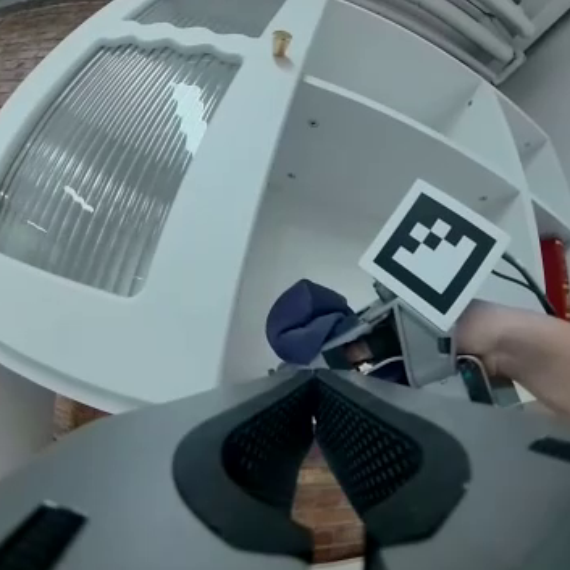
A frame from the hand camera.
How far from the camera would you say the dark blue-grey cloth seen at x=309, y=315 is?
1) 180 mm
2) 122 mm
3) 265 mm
1
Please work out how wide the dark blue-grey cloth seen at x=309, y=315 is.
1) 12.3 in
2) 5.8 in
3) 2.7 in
3
